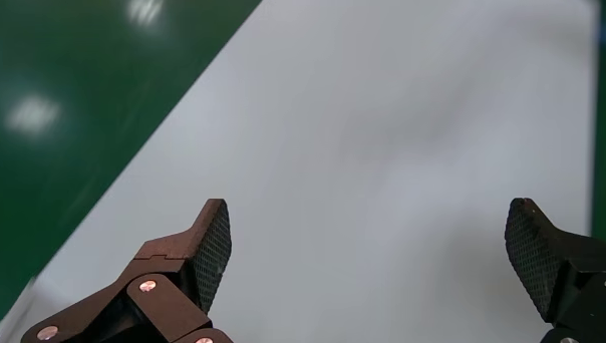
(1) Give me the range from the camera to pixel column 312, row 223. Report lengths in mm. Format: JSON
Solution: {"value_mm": 509}
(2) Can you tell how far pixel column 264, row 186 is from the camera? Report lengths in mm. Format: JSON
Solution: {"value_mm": 529}
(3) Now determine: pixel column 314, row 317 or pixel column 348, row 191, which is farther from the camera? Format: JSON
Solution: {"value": "pixel column 348, row 191"}
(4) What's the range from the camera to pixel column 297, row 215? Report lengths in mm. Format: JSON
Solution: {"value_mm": 512}
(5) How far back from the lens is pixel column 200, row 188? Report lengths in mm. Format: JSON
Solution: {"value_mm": 526}
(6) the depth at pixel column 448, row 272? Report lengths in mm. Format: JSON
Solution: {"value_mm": 489}
